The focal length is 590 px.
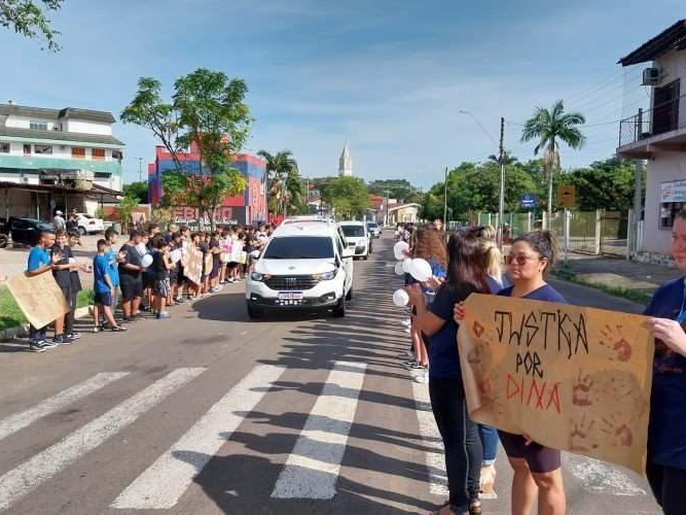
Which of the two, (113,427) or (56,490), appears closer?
(56,490)

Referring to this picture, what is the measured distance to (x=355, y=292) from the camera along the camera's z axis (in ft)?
53.8

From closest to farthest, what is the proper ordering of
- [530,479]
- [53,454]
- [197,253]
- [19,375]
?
[530,479]
[53,454]
[19,375]
[197,253]

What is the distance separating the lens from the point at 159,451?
489cm

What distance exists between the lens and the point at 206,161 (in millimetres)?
23358

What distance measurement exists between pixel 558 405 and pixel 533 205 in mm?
32382

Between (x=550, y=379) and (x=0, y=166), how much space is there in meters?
65.0

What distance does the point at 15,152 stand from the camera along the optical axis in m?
61.0

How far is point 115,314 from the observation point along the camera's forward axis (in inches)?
497

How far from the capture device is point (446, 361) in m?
3.51

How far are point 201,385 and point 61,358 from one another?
9.33ft

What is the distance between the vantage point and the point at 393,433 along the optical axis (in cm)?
538

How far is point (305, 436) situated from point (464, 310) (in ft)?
8.17

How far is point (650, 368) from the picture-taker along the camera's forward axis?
8.09 ft

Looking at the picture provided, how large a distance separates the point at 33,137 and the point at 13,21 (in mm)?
53425

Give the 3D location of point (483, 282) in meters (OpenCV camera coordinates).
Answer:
(0.85, 0.15, 3.57)

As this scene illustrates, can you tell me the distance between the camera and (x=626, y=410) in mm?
2599

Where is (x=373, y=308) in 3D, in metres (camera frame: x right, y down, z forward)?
(0.70, 1.15, 13.29)

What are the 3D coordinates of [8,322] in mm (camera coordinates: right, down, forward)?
(-5934, 1159, 10318)

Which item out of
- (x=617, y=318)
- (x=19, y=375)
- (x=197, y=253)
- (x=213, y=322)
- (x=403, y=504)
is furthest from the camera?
(x=197, y=253)

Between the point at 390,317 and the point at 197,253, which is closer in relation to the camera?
the point at 390,317

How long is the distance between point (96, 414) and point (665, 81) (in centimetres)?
2598

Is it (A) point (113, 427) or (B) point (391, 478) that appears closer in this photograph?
(B) point (391, 478)
